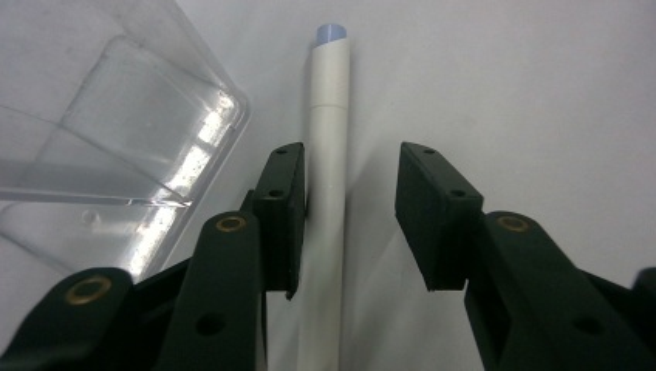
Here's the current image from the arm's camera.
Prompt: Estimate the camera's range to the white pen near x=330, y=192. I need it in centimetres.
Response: 10.6 centimeters

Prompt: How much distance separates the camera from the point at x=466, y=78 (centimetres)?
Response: 12.0 centimeters

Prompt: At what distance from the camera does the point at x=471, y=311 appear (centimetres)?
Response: 7.4 centimeters

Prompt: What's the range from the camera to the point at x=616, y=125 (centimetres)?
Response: 11.7 centimeters

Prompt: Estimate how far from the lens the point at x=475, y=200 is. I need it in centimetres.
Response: 7.3 centimeters

